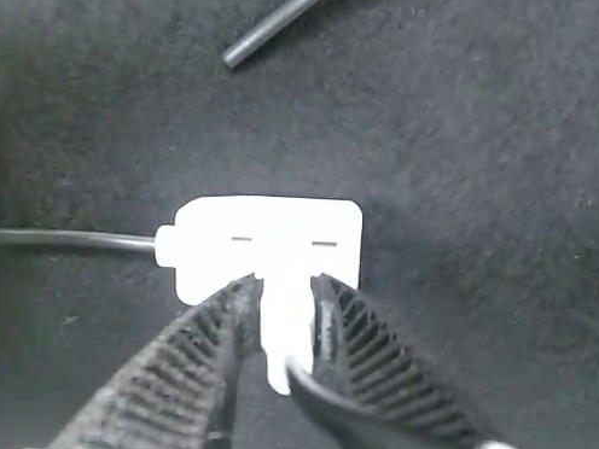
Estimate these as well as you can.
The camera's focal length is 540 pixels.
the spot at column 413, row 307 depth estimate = 15.6 centimetres
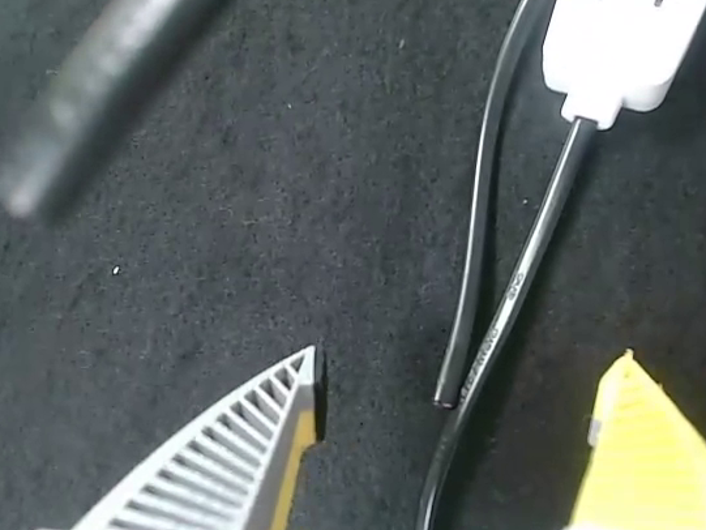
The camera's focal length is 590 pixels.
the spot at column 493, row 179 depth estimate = 14.3 centimetres
